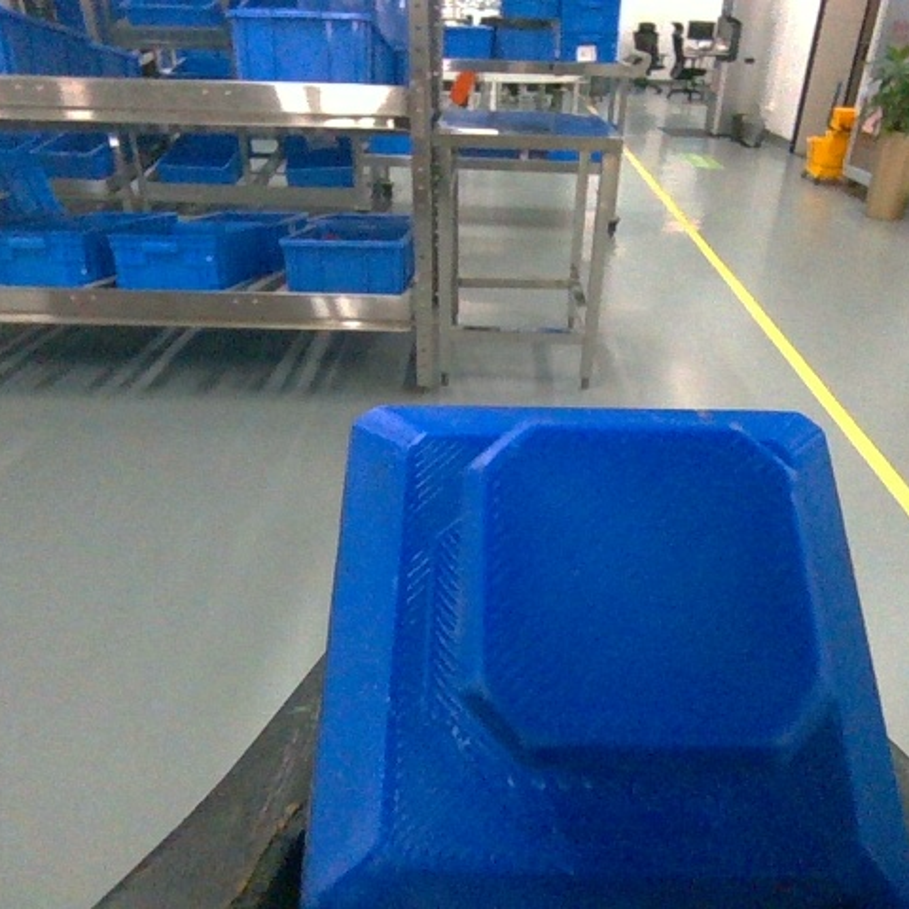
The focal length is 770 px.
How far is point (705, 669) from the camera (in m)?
0.061
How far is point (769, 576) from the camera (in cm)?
6.4
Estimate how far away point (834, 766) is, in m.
0.063
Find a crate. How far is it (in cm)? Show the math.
Location: (320, 260)
Edges: (286, 254), (411, 254)
Apparent size = 411 - 286 = 125 px
Real size ≈ 35.8 cm
Depth = focal length × real size / apparent size = 770 × 35.8 / 125 = 220.5 cm
